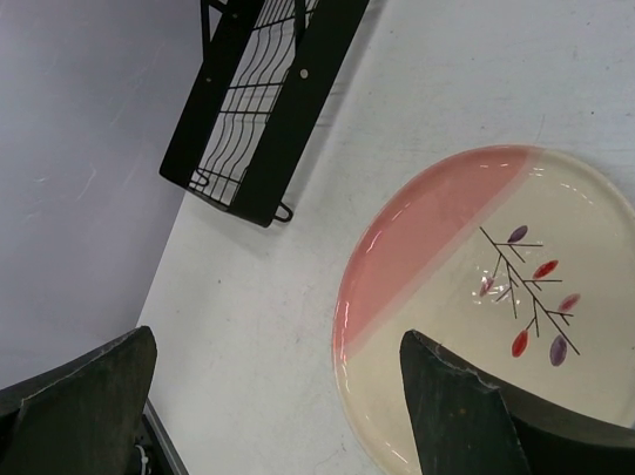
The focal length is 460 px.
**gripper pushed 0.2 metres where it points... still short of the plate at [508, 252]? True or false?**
False.

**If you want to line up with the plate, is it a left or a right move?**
Right.

